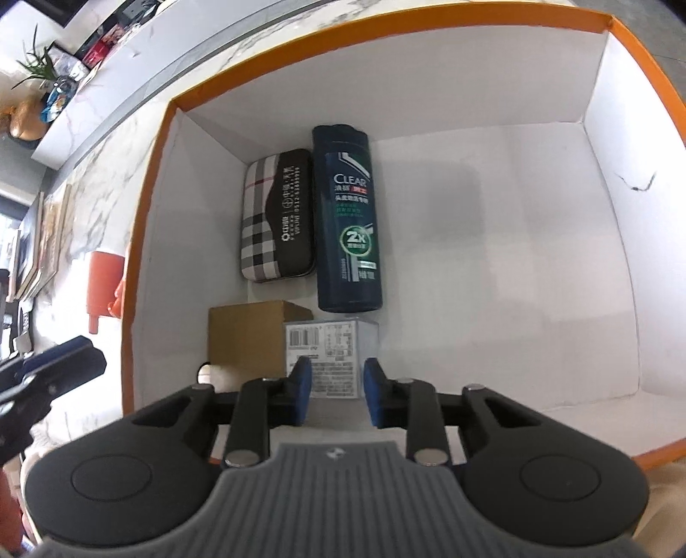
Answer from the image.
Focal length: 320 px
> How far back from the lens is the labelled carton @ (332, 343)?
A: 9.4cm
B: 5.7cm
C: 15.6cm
C
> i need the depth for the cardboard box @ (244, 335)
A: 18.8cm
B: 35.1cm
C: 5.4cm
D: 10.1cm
A
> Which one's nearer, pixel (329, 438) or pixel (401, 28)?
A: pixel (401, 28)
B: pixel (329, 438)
A
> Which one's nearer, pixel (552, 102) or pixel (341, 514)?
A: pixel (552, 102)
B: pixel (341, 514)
B
